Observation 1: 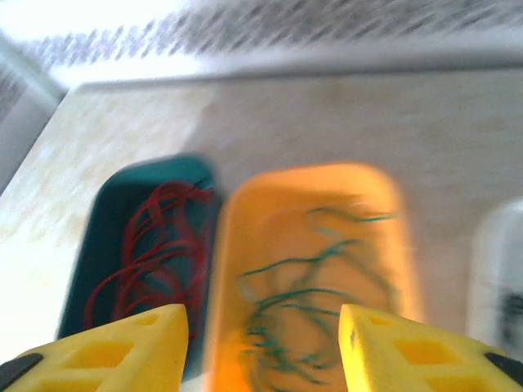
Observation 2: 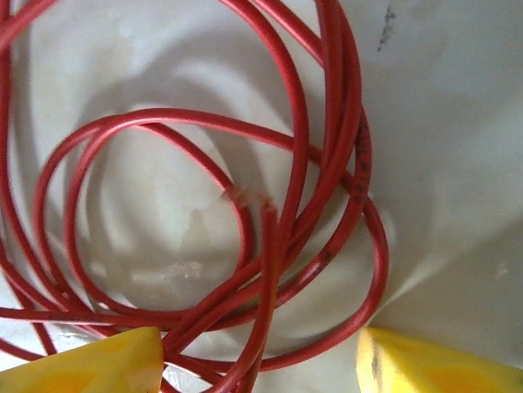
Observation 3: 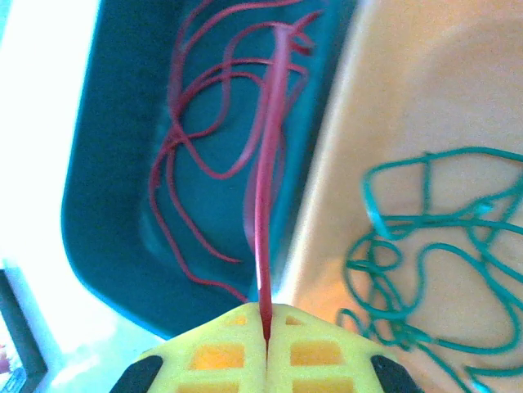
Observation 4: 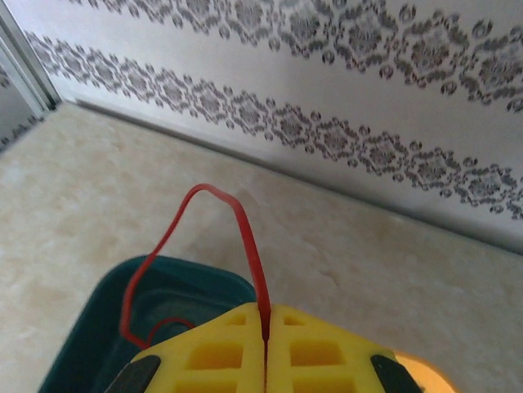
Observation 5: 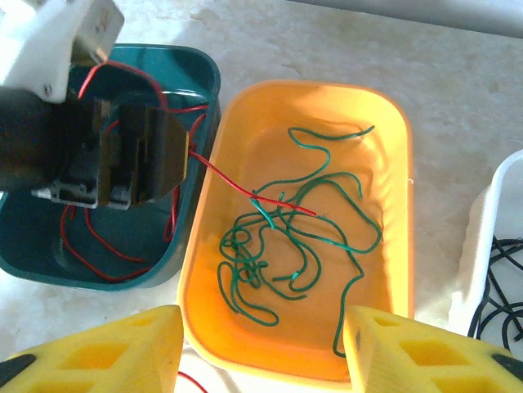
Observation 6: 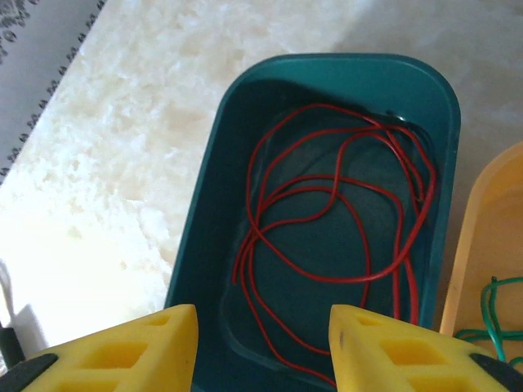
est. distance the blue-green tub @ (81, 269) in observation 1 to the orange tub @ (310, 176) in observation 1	27.1 cm.
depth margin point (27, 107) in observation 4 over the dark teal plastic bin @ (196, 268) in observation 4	24.9 cm.
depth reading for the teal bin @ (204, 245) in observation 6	25.4 cm.
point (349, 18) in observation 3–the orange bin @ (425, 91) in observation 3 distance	6.1 cm.
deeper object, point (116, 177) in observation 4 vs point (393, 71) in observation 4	Point (116, 177) in observation 4.
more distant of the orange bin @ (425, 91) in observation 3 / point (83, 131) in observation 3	Point (83, 131) in observation 3.
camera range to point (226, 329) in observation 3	7.4 cm.
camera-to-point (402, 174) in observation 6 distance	24.9 cm.
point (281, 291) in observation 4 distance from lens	36.8 cm.
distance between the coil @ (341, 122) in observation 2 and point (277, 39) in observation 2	2.1 cm.
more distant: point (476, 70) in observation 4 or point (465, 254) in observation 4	Point (465, 254) in observation 4.
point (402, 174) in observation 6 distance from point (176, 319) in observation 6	22.0 cm.
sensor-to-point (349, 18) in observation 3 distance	13.4 cm.
